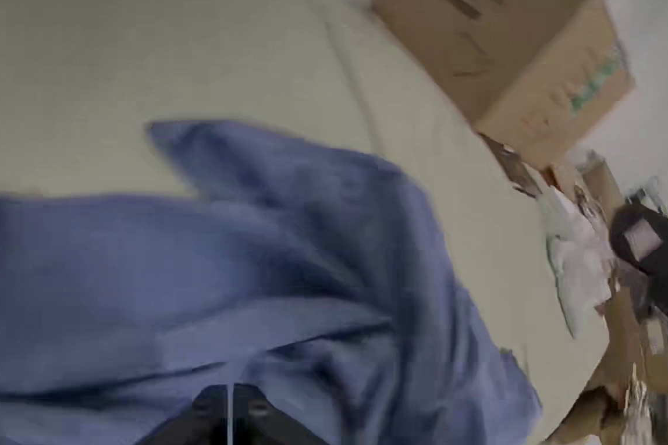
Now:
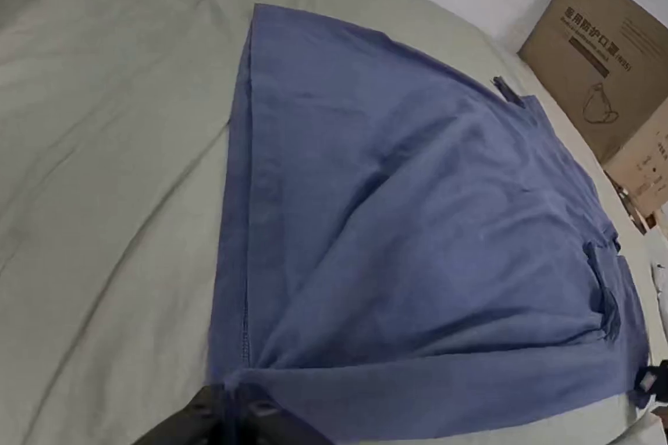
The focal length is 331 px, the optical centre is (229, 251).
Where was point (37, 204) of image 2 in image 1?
out of view
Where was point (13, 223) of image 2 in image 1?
out of view
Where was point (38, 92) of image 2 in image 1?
out of view
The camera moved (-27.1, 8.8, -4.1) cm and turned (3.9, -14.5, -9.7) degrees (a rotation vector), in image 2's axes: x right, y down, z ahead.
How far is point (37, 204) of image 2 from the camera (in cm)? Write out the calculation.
In image 1: out of view, so can't triangulate
Depth ≈ 16.9 cm
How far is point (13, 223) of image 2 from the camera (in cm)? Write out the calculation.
In image 1: out of view, so can't triangulate
Depth ≈ 16.1 cm
